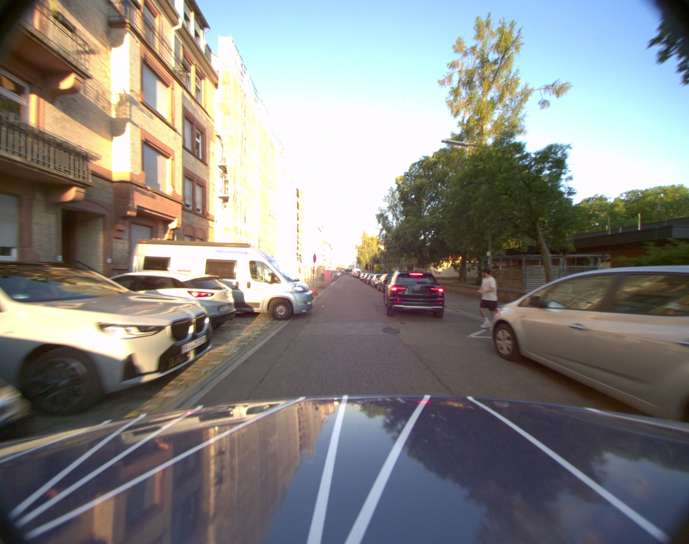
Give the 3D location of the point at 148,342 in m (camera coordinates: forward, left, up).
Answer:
(2.90, 2.37, -0.81)

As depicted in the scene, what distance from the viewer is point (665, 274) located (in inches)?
232

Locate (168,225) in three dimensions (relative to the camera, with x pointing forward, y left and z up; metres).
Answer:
(11.73, 8.61, 2.37)

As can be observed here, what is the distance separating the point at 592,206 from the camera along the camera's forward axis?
6967 centimetres

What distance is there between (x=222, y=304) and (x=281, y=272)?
2.81 m

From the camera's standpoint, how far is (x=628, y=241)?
578 inches

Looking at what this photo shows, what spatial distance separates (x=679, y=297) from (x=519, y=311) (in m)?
1.89

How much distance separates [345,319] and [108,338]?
6.50m

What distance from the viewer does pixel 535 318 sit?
11.8 ft

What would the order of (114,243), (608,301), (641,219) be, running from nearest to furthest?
(608,301), (114,243), (641,219)

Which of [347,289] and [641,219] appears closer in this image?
[347,289]

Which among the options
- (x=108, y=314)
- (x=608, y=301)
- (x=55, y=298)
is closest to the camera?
(x=608, y=301)

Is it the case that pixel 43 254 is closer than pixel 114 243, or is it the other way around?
pixel 43 254

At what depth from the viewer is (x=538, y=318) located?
3.48m

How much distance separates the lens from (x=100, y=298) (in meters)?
4.03

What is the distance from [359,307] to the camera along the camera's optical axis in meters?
11.3

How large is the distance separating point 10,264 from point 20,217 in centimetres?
133

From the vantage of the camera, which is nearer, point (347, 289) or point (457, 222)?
point (457, 222)

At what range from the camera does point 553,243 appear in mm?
13281

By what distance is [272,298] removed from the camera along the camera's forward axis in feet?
25.5

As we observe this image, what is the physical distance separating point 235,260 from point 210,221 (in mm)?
10077

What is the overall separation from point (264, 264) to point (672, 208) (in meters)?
66.8

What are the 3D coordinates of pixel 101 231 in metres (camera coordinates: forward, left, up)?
(8.97, 9.06, 1.62)
